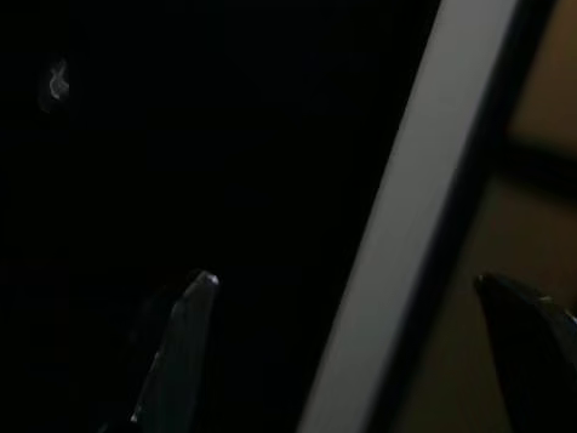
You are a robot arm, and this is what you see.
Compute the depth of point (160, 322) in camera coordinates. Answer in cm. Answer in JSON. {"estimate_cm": 9}
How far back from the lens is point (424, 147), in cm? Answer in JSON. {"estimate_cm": 102}
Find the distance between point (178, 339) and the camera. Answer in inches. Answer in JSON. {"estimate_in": 3}
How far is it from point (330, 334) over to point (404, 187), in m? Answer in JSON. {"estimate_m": 0.37}
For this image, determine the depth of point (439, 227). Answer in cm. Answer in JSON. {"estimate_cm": 109}
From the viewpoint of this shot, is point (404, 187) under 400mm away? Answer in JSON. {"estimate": false}
